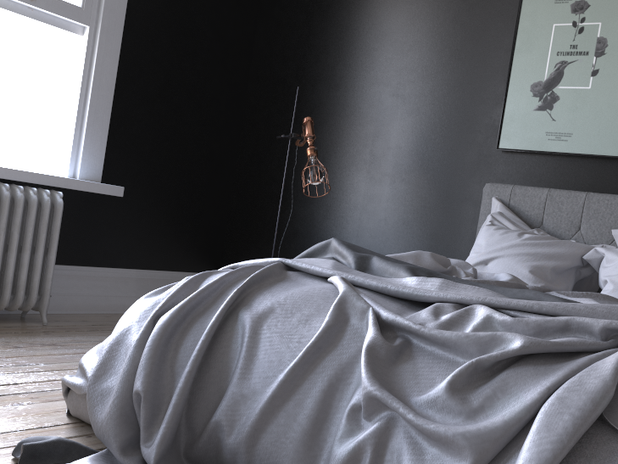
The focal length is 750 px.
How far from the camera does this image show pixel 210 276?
109 inches

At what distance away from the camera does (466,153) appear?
198 inches

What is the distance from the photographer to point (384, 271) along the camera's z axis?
9.19 feet

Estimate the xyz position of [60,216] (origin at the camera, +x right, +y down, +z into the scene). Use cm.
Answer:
(-151, -9, 463)

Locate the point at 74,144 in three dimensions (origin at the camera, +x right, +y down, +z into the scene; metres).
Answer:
(-1.53, -0.57, 4.97)

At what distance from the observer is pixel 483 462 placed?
5.72 ft

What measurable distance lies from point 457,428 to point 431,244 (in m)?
3.38

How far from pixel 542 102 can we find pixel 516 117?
18 centimetres

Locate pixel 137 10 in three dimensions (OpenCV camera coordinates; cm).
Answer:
(-120, -155, 536)

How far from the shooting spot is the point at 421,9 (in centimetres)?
533

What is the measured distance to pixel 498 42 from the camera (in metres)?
4.95

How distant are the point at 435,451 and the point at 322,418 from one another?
389mm

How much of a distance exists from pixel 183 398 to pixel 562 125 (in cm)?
324

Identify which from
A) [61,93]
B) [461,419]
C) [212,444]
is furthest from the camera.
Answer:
[61,93]

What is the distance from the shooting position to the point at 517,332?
2051mm

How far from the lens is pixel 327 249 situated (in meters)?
3.12

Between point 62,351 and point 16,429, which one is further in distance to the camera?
point 62,351

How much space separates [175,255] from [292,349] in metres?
3.79

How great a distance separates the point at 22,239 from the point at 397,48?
2852mm

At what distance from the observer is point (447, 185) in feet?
16.7

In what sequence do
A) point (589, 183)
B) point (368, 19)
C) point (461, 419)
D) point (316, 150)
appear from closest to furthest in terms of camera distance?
point (461, 419) < point (589, 183) < point (316, 150) < point (368, 19)

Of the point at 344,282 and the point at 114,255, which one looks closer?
the point at 344,282
